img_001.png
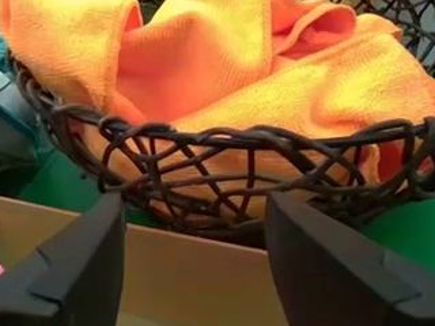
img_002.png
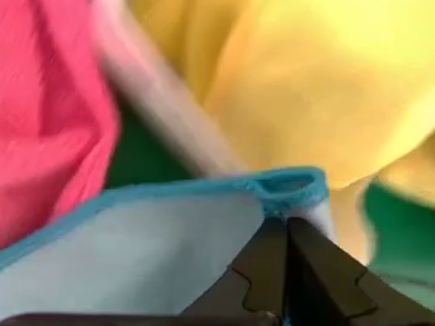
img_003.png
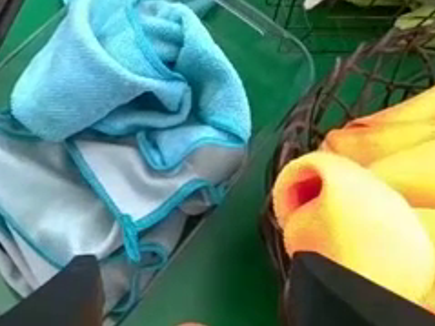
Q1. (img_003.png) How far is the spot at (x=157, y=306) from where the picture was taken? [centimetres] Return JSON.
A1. {"result_cm": 40.7}

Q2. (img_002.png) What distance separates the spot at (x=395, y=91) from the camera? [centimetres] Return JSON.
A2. {"result_cm": 10.9}

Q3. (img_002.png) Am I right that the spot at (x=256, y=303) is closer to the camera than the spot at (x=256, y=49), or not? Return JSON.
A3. {"result": true}

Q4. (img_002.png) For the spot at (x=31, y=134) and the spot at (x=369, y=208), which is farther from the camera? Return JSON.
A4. {"result": "spot at (x=369, y=208)"}

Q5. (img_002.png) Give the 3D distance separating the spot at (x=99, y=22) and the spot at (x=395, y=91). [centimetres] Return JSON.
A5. {"result_cm": 10.4}

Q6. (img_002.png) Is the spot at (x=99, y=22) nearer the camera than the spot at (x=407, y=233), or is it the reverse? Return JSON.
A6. {"result": "spot at (x=99, y=22)"}

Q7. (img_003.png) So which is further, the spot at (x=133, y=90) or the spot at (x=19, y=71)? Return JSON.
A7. {"result": "spot at (x=19, y=71)"}

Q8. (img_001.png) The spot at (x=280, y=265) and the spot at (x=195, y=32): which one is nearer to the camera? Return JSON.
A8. {"result": "spot at (x=280, y=265)"}

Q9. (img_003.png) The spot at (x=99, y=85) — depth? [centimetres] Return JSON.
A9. {"result_cm": 31.6}

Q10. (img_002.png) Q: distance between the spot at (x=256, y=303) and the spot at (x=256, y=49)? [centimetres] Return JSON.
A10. {"result_cm": 7.9}

